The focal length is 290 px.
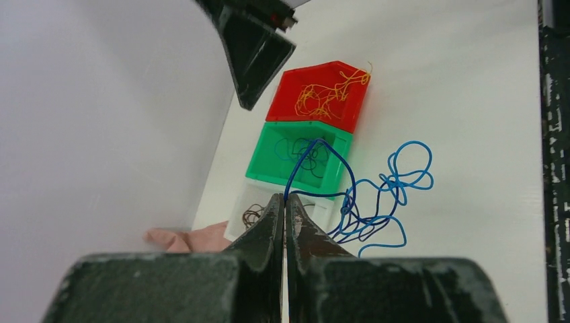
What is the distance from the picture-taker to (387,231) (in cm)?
43.2

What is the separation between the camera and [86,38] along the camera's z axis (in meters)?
0.626

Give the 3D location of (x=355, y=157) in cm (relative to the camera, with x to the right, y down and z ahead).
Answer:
(11.7, -0.8, 51.5)

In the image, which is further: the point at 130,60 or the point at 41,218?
the point at 130,60

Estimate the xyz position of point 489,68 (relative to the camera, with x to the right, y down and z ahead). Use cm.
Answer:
(29.4, -13.8, 42.4)

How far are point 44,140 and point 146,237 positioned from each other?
0.295m

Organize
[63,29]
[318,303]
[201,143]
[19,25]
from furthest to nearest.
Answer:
[201,143] > [63,29] > [19,25] > [318,303]

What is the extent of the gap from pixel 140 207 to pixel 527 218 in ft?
2.405

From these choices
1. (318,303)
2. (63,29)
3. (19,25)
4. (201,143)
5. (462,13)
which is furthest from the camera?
(201,143)

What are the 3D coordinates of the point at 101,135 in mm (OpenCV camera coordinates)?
(-419, -60, 639)

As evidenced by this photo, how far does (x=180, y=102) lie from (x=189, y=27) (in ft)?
0.727

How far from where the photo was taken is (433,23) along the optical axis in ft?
1.685

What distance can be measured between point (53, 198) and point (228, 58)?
1.810 feet

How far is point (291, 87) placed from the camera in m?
0.622

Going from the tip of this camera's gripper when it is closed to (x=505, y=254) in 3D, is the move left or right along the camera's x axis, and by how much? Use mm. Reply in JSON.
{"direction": "right", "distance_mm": 253}

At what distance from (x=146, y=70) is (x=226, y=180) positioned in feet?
1.107

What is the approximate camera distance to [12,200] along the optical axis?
53.0 centimetres

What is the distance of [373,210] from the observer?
459 millimetres

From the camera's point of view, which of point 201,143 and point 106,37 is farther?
point 201,143

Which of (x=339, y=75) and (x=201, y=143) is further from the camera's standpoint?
(x=201, y=143)

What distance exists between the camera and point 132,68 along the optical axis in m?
0.694

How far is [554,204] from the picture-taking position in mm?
324

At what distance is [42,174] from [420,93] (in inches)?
28.32

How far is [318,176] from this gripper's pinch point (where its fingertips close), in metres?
0.404

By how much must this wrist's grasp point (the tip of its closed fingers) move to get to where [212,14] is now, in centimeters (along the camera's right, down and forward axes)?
(-5.8, -13.4, 7.6)

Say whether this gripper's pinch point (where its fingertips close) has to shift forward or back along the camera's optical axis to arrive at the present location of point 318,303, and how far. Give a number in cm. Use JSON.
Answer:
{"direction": "back", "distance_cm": 11.7}

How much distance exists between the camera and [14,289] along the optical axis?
0.526m
